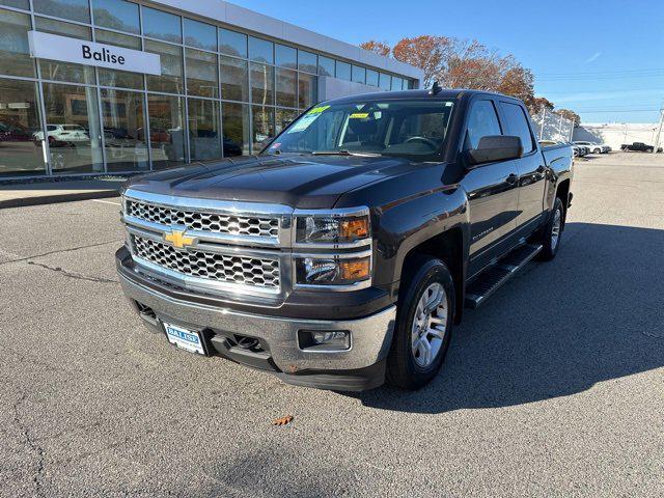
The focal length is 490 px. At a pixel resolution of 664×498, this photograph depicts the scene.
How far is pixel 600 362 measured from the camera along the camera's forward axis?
3629 mm

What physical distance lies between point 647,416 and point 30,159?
51.7 ft

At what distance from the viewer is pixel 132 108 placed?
16.3m

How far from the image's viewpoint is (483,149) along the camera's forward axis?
3.41m

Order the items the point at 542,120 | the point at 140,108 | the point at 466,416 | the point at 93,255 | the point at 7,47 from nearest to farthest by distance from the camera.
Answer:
1. the point at 466,416
2. the point at 93,255
3. the point at 7,47
4. the point at 140,108
5. the point at 542,120

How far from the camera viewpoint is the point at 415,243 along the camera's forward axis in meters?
2.81

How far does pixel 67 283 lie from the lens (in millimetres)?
5238

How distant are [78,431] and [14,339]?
1.59 meters

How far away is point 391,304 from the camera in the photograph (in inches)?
103

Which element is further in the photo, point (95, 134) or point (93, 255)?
point (95, 134)

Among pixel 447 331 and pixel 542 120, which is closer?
pixel 447 331

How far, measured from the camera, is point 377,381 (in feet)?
8.91

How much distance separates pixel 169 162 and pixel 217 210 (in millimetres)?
16449

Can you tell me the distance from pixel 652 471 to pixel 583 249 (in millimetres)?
5419

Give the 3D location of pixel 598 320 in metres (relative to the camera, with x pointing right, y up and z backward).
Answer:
(2.44, -0.65, -4.46)

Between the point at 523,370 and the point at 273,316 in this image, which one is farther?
the point at 523,370

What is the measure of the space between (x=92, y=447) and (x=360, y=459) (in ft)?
4.69

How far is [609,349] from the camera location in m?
3.86

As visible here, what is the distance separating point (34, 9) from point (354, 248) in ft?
50.7

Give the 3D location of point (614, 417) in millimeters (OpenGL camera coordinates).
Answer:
(1708, -1018, -2939)

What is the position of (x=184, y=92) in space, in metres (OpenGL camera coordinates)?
(-5.40, 5.71, -17.78)

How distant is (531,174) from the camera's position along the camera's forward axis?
510 centimetres

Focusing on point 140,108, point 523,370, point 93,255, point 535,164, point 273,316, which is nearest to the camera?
point 273,316
